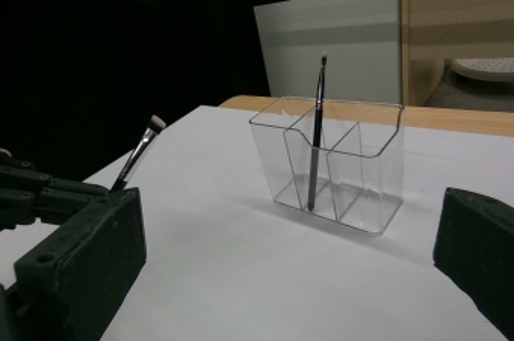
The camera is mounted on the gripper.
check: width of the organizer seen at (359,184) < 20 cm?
yes
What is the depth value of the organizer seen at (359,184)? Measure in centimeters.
Around 27 cm.
